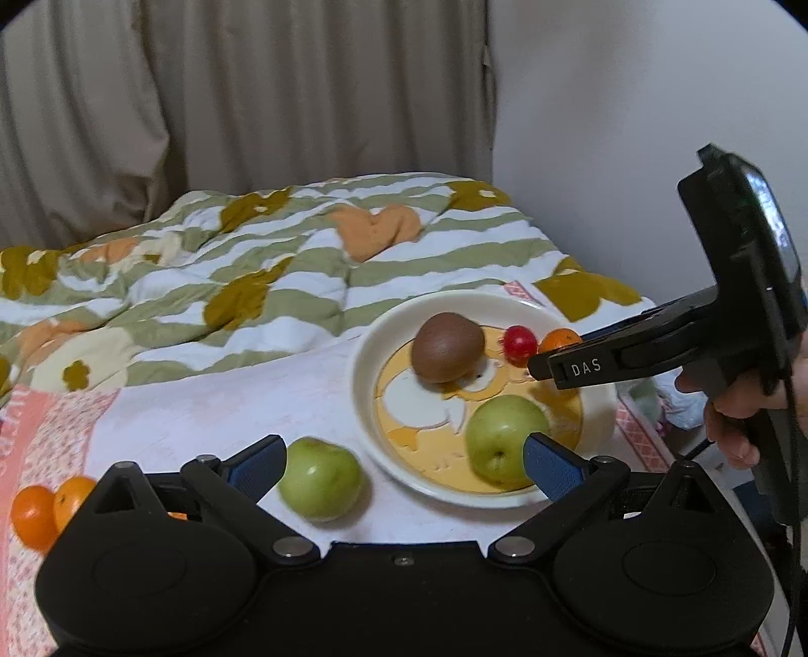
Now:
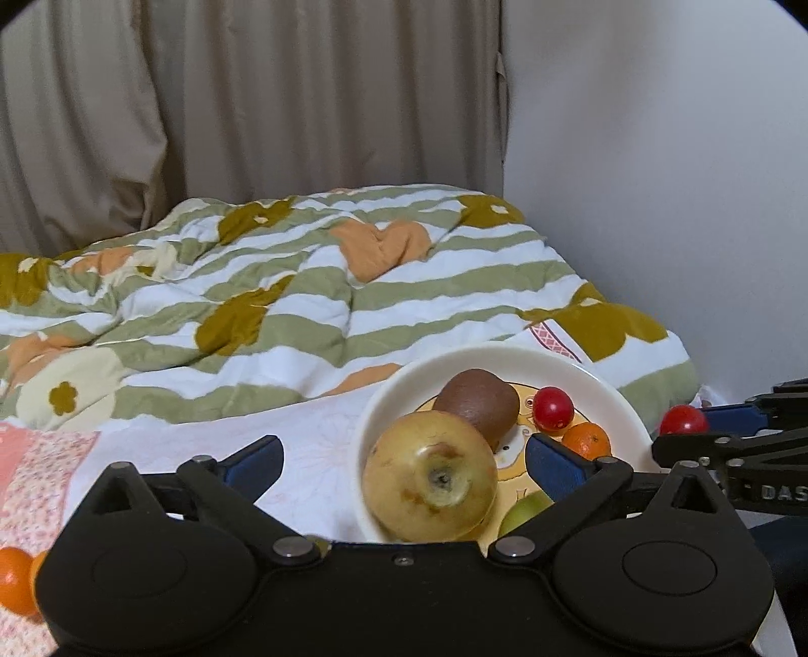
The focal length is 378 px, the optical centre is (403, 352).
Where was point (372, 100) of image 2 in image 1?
[365, 93]
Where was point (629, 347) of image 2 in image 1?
[603, 309]
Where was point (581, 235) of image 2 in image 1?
[566, 216]
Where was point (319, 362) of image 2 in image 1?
[318, 330]
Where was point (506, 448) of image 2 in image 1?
[479, 376]
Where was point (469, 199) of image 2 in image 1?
[458, 185]
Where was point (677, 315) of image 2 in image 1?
[658, 287]
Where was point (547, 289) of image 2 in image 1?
[531, 264]
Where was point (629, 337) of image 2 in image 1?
[604, 301]
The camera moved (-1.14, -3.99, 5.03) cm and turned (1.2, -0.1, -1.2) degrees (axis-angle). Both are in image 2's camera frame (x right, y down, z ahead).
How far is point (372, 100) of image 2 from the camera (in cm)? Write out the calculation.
Same point in image 1: (365, 93)
Lens distortion: too large to triangulate
Depth ~ 103.7 cm
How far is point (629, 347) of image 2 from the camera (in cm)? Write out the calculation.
Same point in image 1: (603, 309)
Lens distortion: too large to triangulate
Depth ~ 45.0 cm
